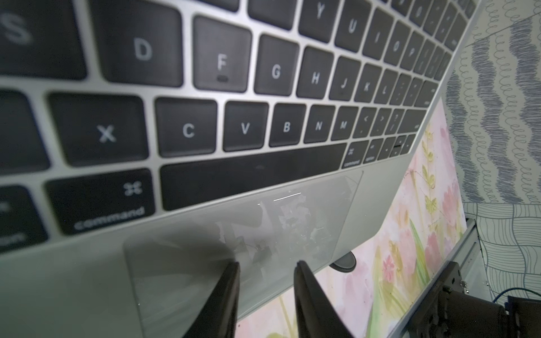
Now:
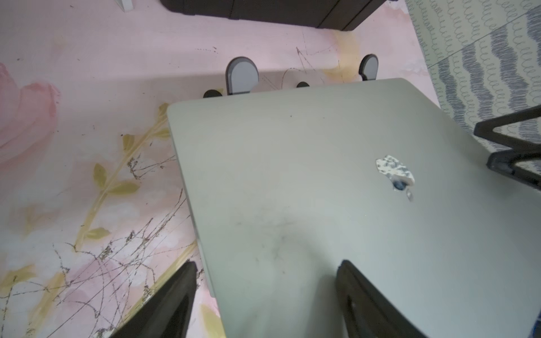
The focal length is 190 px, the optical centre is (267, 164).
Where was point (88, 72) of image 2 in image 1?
out of view
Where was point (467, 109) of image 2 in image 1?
[469, 116]
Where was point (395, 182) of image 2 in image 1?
out of view
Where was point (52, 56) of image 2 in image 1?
out of view
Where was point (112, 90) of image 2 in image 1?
out of view
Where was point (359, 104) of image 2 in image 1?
out of view
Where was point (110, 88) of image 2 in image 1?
out of view
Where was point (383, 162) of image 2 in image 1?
out of view
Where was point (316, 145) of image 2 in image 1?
out of view
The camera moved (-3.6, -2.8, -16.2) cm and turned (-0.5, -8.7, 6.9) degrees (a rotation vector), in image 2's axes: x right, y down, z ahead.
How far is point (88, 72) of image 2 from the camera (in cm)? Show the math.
Same point in image 1: out of view, so can't triangulate
Estimated depth ~ 22.5 cm
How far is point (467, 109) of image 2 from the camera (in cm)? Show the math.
Same point in image 1: (469, 116)
Lens distortion: small
With the camera's turn undone = (469, 116) rotated by (0.5, 8.7, -6.9) degrees = (534, 73)
Disparity in x = 534 - 467 = 67 px
Pixels from centre = 534 - 267 = 267 px
Depth = (focal length * move right - pixels from centre * move ahead) / disparity = (190 * (-3.6) - 267 * (-16.2)) / 67 = (-684 - (-4325.4)) / 67 = 3641.4 / 67 = 54.3 cm
